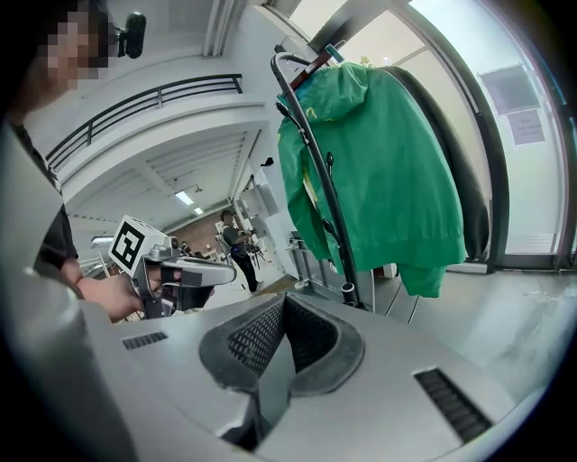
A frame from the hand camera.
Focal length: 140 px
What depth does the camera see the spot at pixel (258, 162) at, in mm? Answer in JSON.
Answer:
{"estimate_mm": 2620}
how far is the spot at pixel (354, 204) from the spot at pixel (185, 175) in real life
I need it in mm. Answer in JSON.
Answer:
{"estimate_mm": 3417}
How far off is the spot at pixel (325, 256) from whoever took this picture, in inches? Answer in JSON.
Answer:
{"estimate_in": 24.2}
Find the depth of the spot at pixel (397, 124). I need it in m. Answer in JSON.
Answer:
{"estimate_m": 0.222}
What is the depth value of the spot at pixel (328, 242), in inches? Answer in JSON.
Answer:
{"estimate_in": 18.7}
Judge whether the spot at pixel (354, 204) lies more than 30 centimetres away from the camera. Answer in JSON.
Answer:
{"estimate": true}
